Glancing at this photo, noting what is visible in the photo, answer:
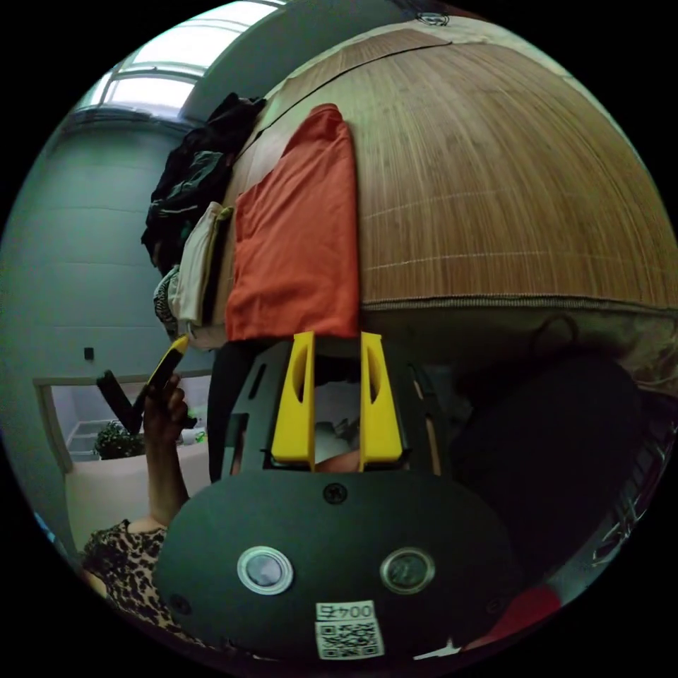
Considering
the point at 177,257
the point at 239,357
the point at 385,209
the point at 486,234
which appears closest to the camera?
the point at 486,234

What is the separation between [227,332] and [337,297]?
0.363 meters

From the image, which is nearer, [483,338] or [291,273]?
[483,338]

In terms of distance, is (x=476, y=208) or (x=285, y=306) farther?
(x=285, y=306)

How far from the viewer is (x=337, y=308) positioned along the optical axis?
266 millimetres

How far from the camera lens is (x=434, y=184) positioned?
188 millimetres

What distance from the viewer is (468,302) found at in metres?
0.175

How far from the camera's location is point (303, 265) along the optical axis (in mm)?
312

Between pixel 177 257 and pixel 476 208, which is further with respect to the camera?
pixel 177 257

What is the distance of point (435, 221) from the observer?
0.193m

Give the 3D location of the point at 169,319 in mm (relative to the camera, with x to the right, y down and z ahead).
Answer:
(-1009, -144, 922)

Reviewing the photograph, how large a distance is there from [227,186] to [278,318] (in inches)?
38.08

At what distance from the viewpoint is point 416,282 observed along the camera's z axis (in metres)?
0.211

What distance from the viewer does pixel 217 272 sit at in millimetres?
627

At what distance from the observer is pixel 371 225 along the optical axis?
0.810 feet

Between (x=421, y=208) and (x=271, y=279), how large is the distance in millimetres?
283

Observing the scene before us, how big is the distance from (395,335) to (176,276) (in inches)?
48.40

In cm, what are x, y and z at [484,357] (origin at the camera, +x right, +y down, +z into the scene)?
(19.9, 1.9, 22.5)

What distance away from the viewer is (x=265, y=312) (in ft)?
1.216

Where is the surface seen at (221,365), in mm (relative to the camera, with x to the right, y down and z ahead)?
(-309, 57, 467)

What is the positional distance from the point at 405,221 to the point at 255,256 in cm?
34.5

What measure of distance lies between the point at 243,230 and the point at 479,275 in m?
0.562

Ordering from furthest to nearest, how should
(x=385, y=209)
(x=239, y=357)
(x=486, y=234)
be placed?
1. (x=239, y=357)
2. (x=385, y=209)
3. (x=486, y=234)
